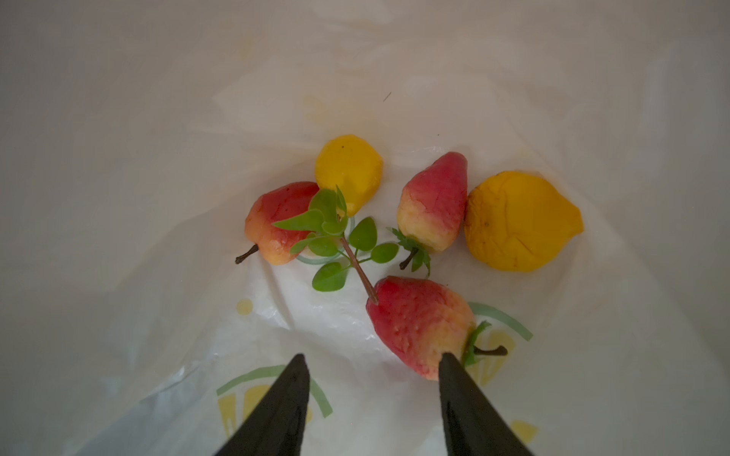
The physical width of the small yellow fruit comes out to 5.8 cm.
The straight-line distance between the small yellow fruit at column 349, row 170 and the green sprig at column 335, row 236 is 5.2 cm.
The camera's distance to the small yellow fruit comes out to 20.7 cm.
